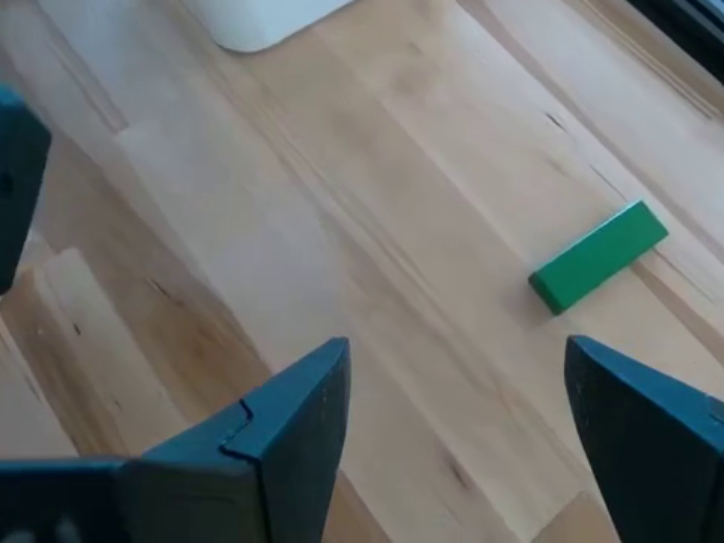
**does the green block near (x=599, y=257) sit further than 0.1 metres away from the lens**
yes

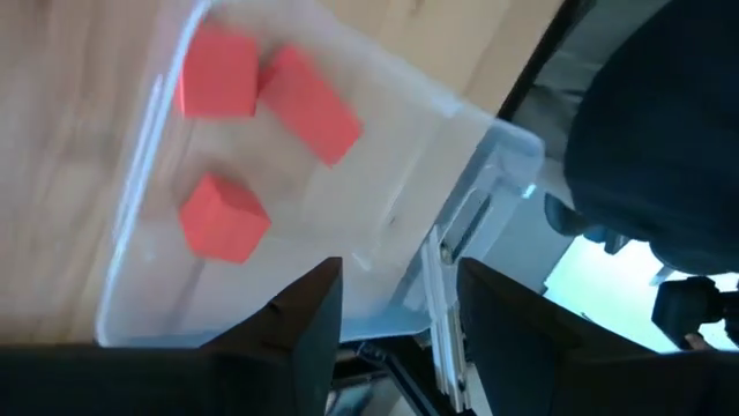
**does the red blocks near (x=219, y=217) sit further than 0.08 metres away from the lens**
yes

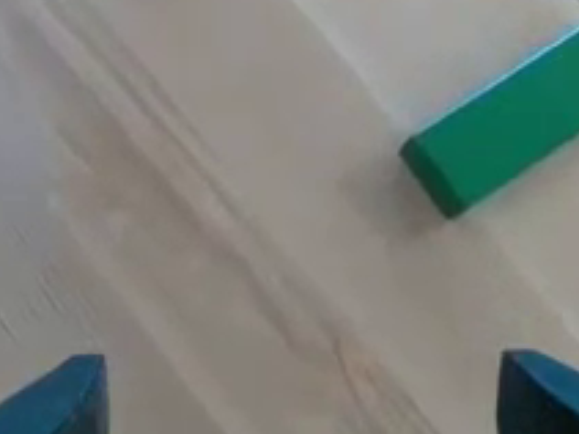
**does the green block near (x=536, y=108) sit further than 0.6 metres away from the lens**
no

